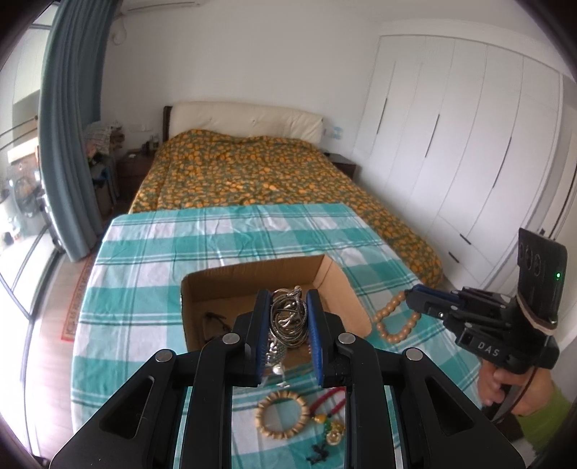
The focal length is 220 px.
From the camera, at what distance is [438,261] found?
120.3cm

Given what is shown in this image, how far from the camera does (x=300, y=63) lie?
188.9 centimetres

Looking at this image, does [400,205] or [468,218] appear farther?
[400,205]

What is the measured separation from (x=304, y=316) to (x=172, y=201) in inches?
52.76

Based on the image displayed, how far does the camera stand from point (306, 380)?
1.071 feet

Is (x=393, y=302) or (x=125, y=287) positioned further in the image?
(x=125, y=287)

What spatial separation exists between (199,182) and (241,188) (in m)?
0.315

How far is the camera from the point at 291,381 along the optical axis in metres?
0.321

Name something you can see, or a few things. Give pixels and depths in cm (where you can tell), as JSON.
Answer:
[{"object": "pale wooden bracelet", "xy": [283, 415]}, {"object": "open cardboard box", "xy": [252, 274], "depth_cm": 41.8}, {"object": "checked cloth", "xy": [152, 260], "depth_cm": 47.4}, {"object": "bed", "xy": [260, 177], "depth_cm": 168.2}, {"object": "gold charm", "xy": [335, 437]}, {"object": "red bead bracelet", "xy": [328, 400]}]

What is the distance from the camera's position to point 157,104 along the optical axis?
1688 millimetres

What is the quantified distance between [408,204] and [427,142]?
0.702m

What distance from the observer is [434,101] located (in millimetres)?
1521

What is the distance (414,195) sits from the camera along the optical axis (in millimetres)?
2014

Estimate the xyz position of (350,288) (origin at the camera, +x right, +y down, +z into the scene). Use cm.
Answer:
(12.2, 9.4, 40.4)

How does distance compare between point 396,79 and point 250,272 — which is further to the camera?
point 396,79

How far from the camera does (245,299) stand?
17.40 inches

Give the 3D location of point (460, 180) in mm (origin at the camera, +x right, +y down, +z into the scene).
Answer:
(1545, -517, 1484)

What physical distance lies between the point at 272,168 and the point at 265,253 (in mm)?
1439
